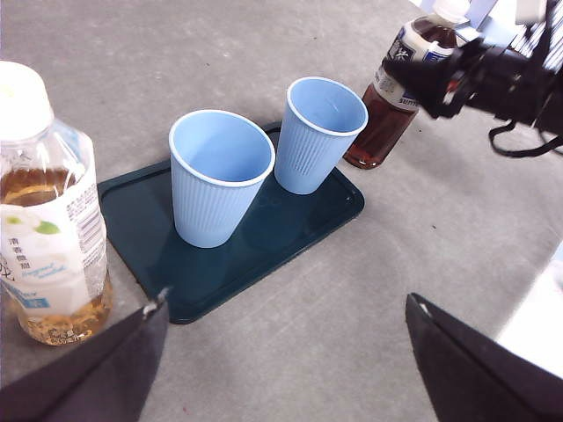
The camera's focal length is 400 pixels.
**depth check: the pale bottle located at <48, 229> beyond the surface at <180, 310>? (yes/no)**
No

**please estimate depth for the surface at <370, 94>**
Roughly 464 millimetres

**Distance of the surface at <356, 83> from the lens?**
Roughly 647 millimetres

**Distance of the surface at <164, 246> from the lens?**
Roughly 370 millimetres

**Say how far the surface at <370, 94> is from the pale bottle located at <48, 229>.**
Roughly 373 millimetres

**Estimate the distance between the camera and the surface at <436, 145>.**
Roughly 608 millimetres

